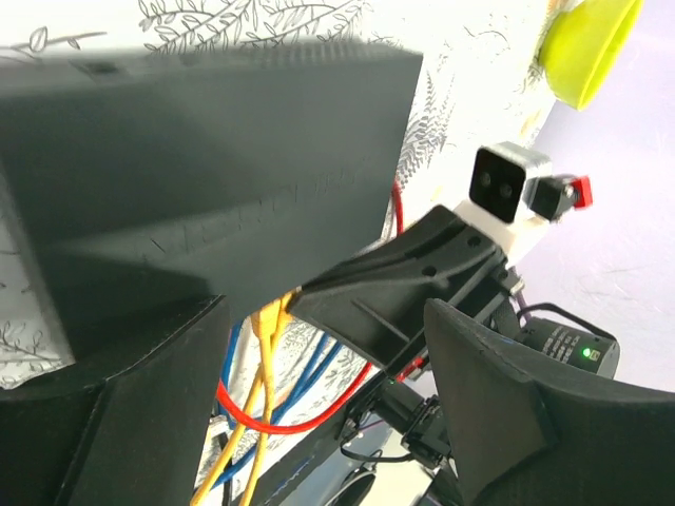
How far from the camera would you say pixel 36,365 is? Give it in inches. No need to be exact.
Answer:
6
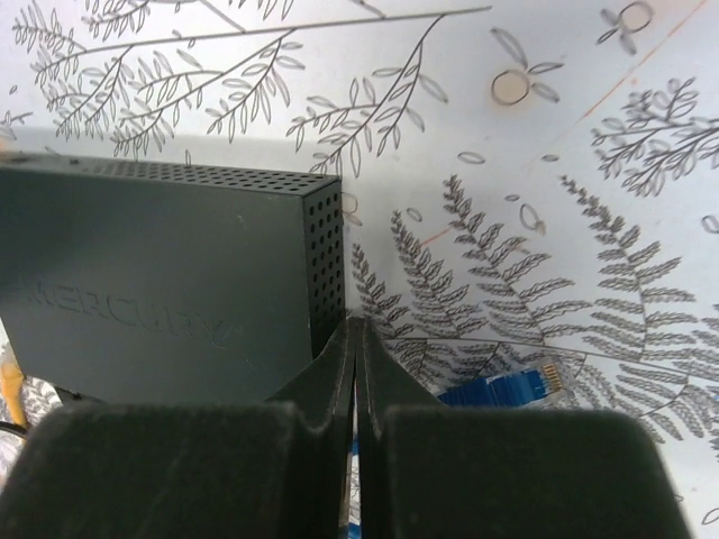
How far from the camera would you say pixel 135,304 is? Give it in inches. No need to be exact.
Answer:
6
